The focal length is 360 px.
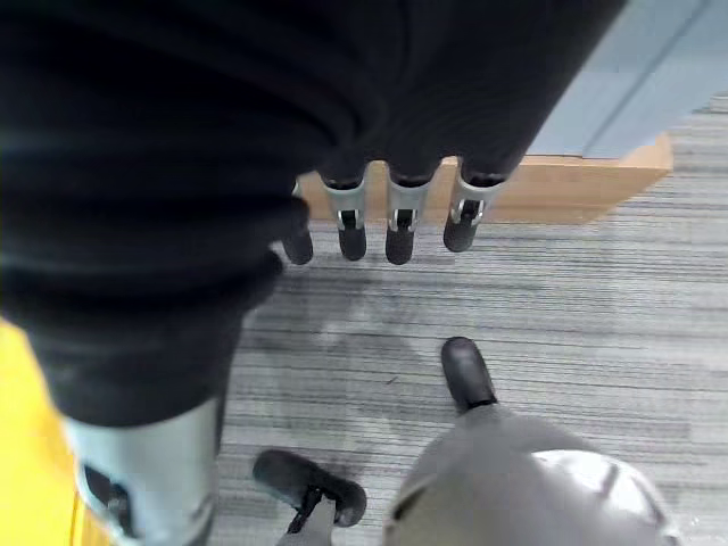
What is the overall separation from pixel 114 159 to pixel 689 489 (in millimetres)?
766

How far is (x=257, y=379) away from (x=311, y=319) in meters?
0.13

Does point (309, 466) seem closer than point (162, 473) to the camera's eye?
No

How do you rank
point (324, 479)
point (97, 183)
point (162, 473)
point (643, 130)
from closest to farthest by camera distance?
point (97, 183), point (162, 473), point (643, 130), point (324, 479)

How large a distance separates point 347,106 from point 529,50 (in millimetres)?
34

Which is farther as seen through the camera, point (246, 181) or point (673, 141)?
point (673, 141)

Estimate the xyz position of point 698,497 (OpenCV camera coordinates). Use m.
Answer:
(0.511, 0.294, 0.511)

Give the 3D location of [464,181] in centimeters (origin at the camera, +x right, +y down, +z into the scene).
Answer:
(4.5, -4.1, 13.4)

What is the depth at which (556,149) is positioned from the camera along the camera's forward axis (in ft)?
1.31

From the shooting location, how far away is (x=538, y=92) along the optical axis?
7.7 centimetres

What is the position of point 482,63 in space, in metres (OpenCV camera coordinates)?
(0.025, -0.042, 0.066)

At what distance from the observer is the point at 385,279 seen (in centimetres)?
59.9

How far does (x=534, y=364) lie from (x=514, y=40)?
23.08 inches

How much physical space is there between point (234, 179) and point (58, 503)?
48.9 centimetres

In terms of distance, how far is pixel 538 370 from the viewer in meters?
0.56

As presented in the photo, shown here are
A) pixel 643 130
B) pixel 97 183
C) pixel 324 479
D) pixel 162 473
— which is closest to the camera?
pixel 97 183

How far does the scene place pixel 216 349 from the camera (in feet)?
0.22

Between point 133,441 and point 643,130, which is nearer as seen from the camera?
point 133,441

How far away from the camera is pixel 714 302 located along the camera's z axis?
1.788ft

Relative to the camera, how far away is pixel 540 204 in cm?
53.2

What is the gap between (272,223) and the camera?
0.223ft

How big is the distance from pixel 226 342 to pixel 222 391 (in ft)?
0.05

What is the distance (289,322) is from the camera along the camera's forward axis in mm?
605
